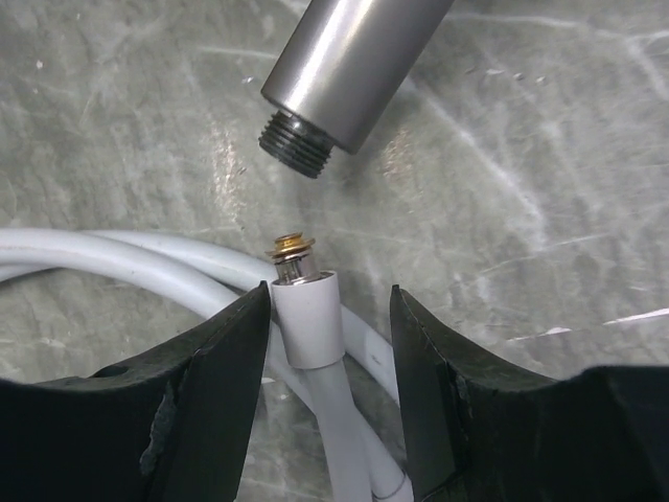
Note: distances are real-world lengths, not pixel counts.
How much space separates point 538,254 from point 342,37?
11.8 cm

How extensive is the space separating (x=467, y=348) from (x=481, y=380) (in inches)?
0.87

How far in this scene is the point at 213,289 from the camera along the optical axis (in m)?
0.153

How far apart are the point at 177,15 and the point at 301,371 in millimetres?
153

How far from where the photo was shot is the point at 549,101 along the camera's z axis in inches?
6.45

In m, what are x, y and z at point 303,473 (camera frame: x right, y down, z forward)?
(-0.017, 0.097, 0.176)

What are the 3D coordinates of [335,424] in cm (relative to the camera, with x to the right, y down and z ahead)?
(-0.3, 6.2, 14.6)

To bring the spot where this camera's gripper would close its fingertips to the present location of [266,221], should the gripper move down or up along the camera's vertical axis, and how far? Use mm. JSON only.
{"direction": "up", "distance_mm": 30}

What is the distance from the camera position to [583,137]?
0.164 m

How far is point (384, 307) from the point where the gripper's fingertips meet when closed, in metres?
0.032

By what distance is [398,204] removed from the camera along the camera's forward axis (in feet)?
0.554

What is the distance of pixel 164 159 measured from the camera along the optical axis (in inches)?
6.78

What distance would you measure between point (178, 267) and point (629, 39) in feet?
0.649

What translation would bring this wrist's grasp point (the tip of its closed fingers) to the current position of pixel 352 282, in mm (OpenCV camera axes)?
(10, -4, 22)

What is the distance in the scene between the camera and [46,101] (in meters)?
0.173

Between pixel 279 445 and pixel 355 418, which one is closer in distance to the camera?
pixel 355 418

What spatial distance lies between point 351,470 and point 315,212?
10.0cm

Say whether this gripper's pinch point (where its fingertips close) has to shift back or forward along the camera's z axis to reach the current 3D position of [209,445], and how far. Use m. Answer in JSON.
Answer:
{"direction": "back", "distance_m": 0.064}

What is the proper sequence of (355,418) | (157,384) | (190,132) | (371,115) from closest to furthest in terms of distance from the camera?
(157,384) → (371,115) → (355,418) → (190,132)

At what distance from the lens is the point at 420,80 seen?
16.6 centimetres

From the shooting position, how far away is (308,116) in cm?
10.2

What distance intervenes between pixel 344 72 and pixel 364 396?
0.421 feet

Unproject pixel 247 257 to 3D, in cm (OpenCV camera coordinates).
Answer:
(-3.8, 0.4, 16.3)

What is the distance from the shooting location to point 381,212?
16.9cm

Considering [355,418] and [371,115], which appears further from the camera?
[355,418]

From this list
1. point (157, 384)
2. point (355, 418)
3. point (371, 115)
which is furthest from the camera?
point (355, 418)

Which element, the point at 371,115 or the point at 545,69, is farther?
the point at 545,69
